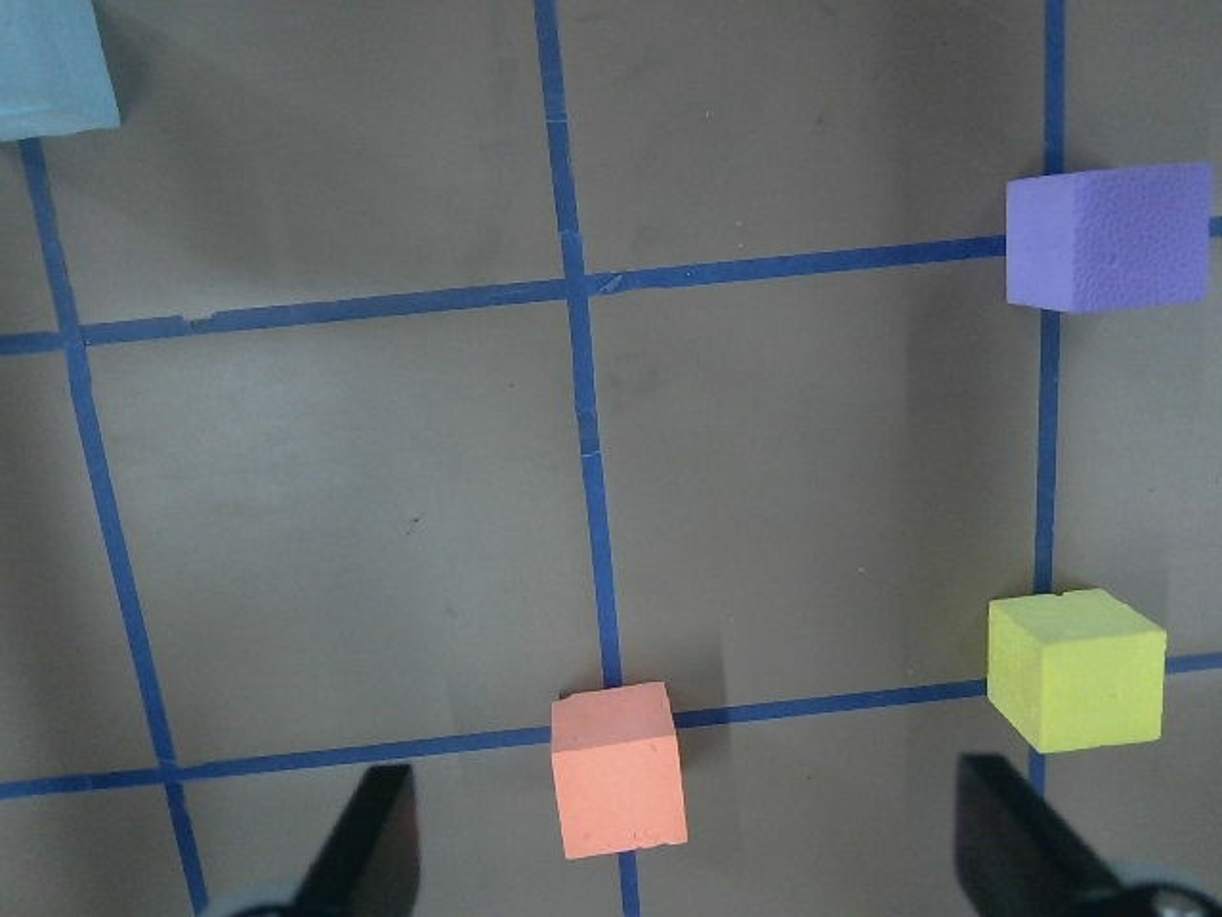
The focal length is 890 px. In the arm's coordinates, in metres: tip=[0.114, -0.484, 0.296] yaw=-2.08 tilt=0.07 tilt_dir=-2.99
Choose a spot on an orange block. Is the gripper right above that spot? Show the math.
Orange block: pixel (613, 736)
Where the gripper would land: (614, 475)
Error right in the image ≈ -0.006 m
Error up in the image ≈ -0.121 m
Image right, in the arm's axes = (cos(yaw), sin(yaw)) = (cos(-2.08), sin(-2.08)) = (-0.487, -0.873)
Image up, in the arm's axes = (-sin(yaw), cos(yaw)) = (0.873, -0.487)
Move = error right × image right + error up × image up = -0.006 × (-0.487, -0.873) + (-0.121) × (0.873, -0.487) = (-0.103, 0.064) m
Goal = tip + move = (0.114, -0.484) + (-0.103, 0.064) = (0.011, -0.420) m
Distance to move = √((-0.103)² + 0.064²) = 0.121 m
Lined up (within 0.02 m)? 0.121 ≥ 0.02, so no
